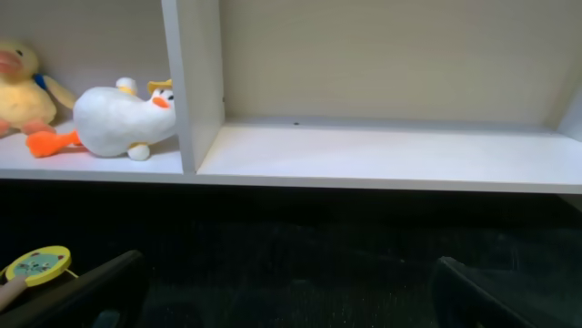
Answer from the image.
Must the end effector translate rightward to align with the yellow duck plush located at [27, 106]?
no
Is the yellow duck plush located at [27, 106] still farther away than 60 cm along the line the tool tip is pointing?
no
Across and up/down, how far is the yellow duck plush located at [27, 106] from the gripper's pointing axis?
34.1 cm left / 3.7 cm down
